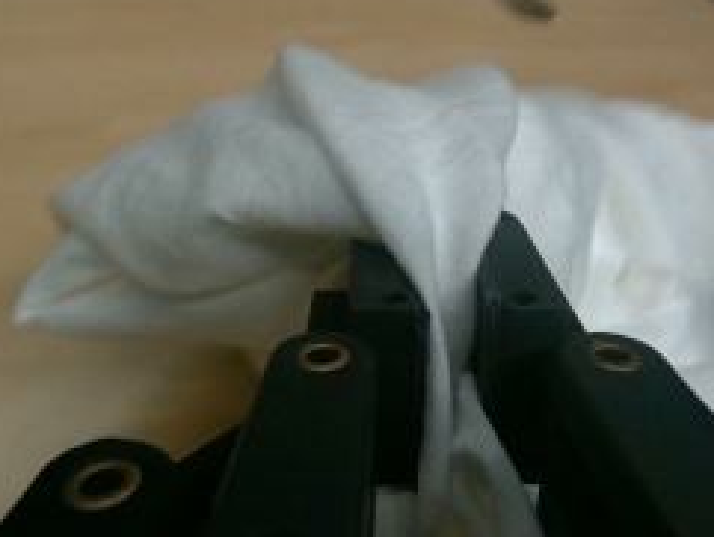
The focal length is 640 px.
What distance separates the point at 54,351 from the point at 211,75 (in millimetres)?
167

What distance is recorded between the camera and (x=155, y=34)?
0.330 m

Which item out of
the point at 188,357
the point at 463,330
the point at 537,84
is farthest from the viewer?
the point at 537,84

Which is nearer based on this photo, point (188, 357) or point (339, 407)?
point (339, 407)

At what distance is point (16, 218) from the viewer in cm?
23.8

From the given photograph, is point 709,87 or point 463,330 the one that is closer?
point 463,330

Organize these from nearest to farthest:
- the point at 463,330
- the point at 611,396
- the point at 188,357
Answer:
the point at 611,396 < the point at 463,330 < the point at 188,357

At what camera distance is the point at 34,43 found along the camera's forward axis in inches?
11.90

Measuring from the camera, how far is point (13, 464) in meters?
0.187

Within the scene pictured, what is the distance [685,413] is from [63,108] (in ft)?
0.931

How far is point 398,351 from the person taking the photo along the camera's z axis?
81mm

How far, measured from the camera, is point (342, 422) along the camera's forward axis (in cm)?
6.3

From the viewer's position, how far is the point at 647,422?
0.196 ft

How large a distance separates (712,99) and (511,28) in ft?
0.508

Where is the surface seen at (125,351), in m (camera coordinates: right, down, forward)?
(-0.077, 0.027, 0.216)

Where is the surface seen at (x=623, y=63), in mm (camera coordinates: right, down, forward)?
(191, -146, 447)

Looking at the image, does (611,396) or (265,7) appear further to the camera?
(265,7)

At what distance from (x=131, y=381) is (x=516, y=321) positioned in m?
0.164

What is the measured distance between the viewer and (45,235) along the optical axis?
0.236 m

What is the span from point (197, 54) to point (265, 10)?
0.067 metres

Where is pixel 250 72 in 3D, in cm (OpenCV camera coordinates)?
(-5.5, -10.1, 32.8)

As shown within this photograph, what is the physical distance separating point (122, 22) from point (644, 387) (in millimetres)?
336

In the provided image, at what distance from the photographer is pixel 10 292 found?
0.219m
